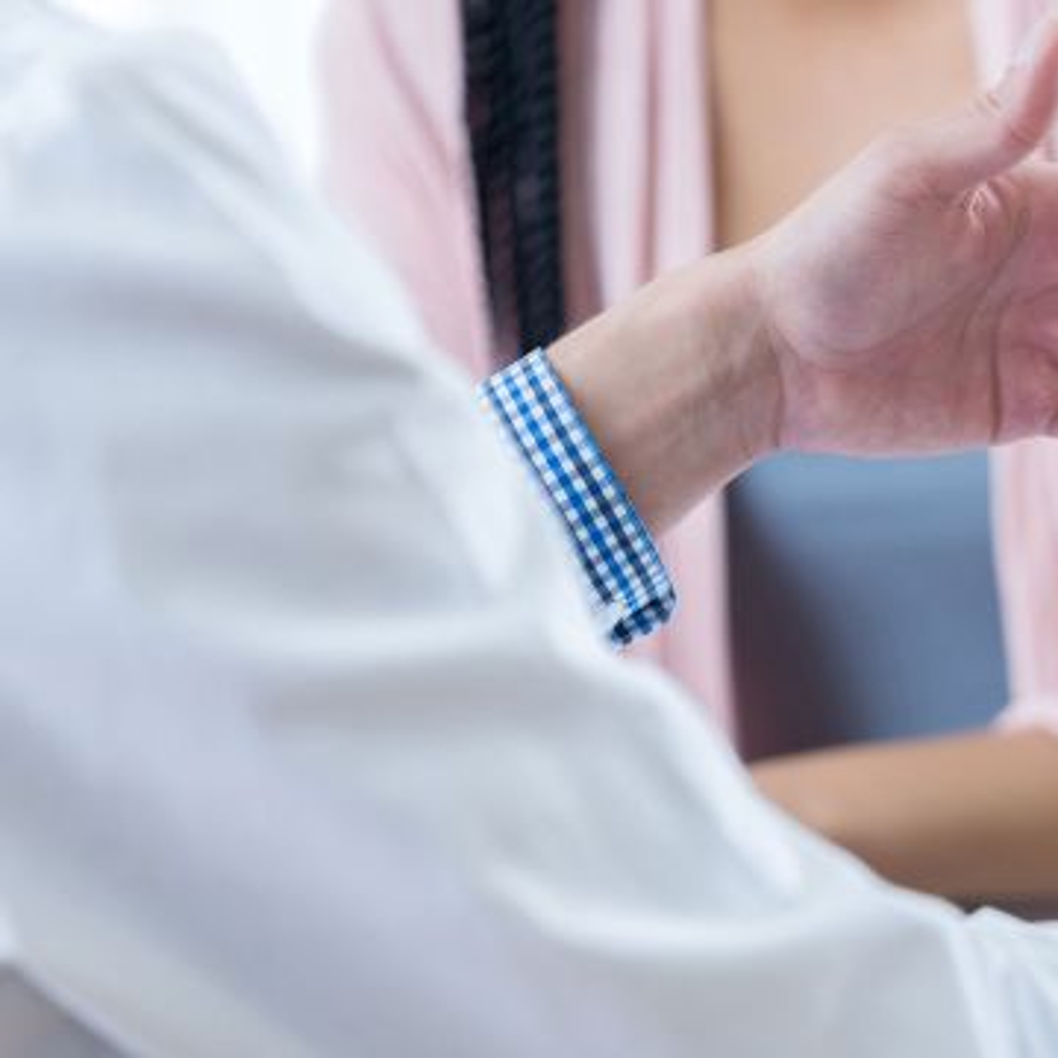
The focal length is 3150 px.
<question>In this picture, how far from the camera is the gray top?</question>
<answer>1.28 m.</answer>
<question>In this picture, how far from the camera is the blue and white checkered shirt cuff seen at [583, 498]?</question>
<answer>1.00 m.</answer>
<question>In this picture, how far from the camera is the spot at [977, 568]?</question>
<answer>1.30 m.</answer>
